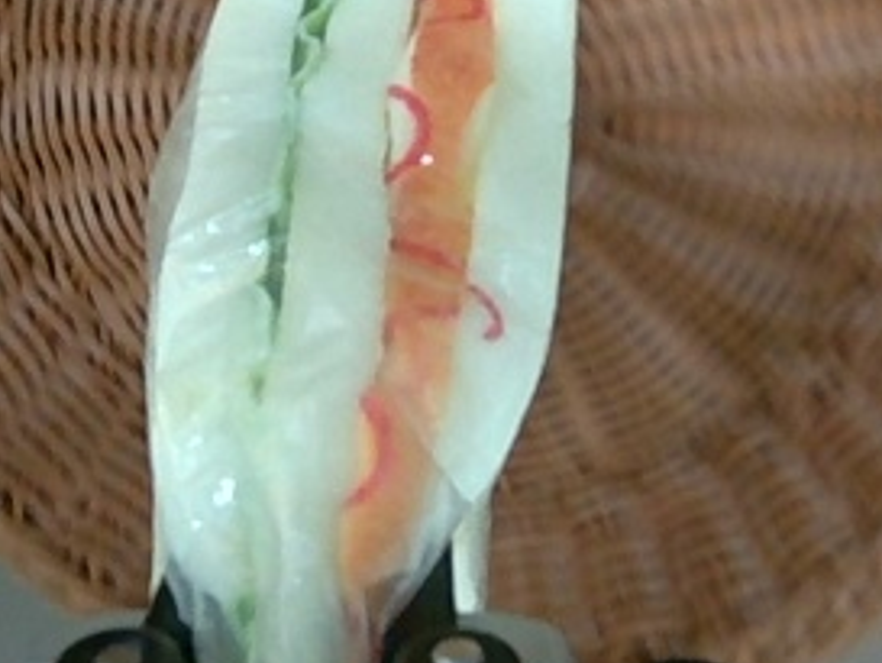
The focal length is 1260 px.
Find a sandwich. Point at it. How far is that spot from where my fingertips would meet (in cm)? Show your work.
Where the fingertips would meet: at (326, 557), depth ≈ 16.3 cm
Sandwich: at (363, 240), depth ≈ 14.4 cm
Ahead = object depth - fingertip depth = 14.4 - 16.3 = -1.9 cm
Right of the fingertips ≈ 0.6 cm
Down from the fingertips ≈ -4.3 cm
Distance = √(ahead² + right² + down²) = √((-1.9)² + 0.6² + (-4.3)²) = 4.7 cm
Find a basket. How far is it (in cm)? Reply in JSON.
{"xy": [831, 11], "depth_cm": 27.7}
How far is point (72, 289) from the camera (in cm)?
32.0
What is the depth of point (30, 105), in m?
0.309
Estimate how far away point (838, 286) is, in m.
0.291
